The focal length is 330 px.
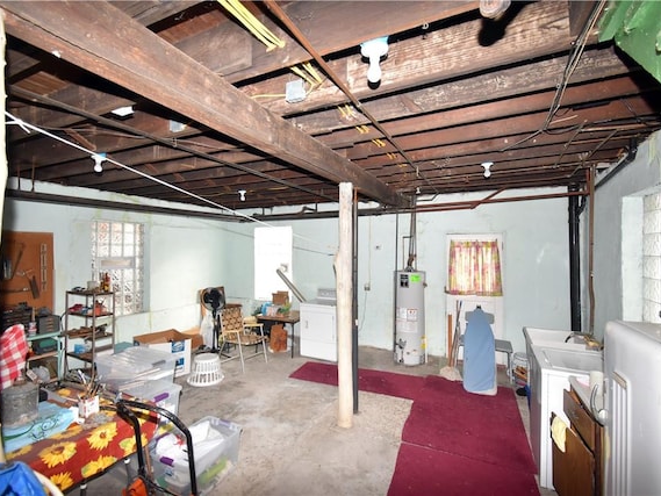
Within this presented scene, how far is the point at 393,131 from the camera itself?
2.60m

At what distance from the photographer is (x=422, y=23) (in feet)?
4.26

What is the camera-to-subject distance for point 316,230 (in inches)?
266

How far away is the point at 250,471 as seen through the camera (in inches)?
110

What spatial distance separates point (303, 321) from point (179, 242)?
2.89 metres

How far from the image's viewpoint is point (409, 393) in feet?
14.3

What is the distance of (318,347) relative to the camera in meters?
5.64

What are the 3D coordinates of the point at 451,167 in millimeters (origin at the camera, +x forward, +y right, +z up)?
(3842, 1383, 922)

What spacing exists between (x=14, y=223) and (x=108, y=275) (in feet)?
4.54

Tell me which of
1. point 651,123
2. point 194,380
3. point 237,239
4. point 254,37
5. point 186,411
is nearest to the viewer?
point 254,37

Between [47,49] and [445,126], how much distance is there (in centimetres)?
225

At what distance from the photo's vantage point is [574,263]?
4.82 meters

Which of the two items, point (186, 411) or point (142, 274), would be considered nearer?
point (186, 411)

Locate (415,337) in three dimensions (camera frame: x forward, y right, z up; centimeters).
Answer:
(540, 137, -145)

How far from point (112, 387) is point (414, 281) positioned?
13.7ft

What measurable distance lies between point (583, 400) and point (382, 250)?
4487 mm

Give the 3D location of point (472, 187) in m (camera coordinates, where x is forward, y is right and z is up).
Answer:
(5.15, 2.17, 0.93)

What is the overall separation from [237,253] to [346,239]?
4.52 metres

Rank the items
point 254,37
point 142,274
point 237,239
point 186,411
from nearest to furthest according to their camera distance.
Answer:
point 254,37 < point 186,411 < point 142,274 < point 237,239

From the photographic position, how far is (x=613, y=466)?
4.65 ft

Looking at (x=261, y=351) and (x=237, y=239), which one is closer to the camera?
(x=261, y=351)

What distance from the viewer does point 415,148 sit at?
3059 mm

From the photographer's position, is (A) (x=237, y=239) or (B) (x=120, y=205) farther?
(A) (x=237, y=239)
